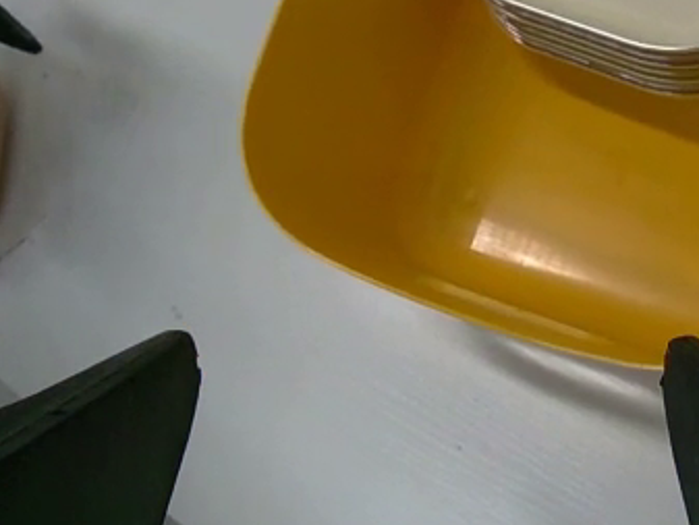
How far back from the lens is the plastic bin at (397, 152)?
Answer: 36.8 centimeters
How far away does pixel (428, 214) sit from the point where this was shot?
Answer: 37.0 centimeters
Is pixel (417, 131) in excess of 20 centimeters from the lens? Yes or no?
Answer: Yes
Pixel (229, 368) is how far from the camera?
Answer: 40.7 centimeters
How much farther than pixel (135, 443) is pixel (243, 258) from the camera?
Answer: 29.1 centimeters
